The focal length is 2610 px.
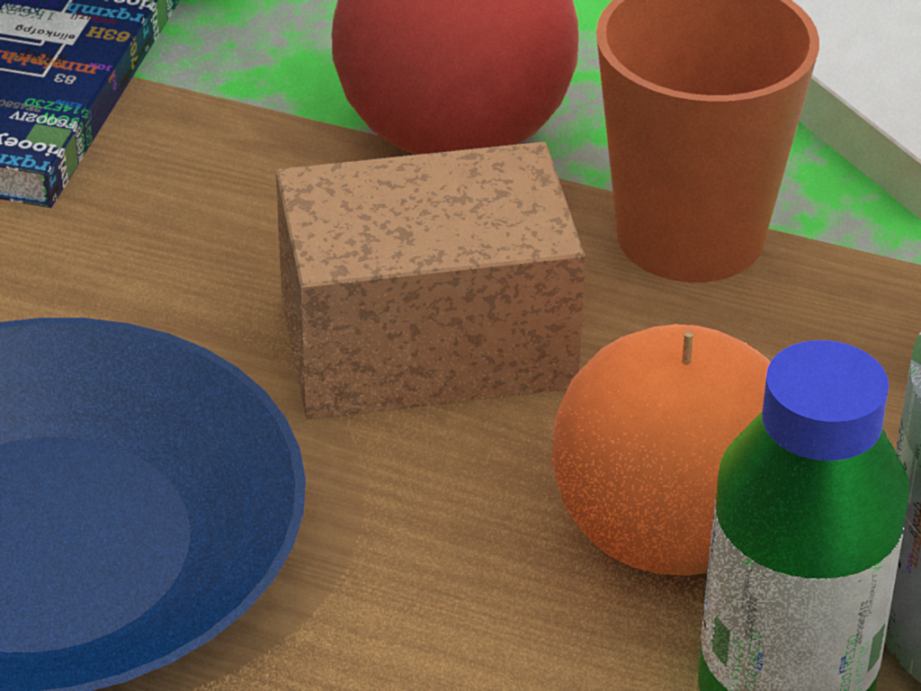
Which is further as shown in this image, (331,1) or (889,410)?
(331,1)

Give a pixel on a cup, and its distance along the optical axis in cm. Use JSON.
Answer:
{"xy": [701, 146], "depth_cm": 79.9}

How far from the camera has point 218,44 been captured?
0.947 m

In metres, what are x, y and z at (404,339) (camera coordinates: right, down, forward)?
(-0.017, -0.002, 0.779)

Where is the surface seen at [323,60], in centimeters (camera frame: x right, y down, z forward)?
(-4.9, -10.2, 93.9)

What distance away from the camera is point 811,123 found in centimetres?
90.7

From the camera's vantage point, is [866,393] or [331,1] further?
[331,1]

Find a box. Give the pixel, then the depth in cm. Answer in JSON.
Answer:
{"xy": [429, 279], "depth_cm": 76.6}

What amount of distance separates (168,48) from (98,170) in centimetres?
7.7

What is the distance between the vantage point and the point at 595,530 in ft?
2.371

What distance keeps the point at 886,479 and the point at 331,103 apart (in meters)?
0.330

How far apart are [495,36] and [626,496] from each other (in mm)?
196

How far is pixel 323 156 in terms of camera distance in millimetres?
894

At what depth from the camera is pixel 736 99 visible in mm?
786

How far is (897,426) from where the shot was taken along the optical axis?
79.4 centimetres

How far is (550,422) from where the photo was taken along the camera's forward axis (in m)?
0.794

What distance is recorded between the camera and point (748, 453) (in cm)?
65.5

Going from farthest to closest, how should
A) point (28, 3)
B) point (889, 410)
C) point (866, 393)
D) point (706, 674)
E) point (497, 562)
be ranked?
point (28, 3)
point (889, 410)
point (497, 562)
point (706, 674)
point (866, 393)

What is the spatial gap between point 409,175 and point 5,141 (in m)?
0.157
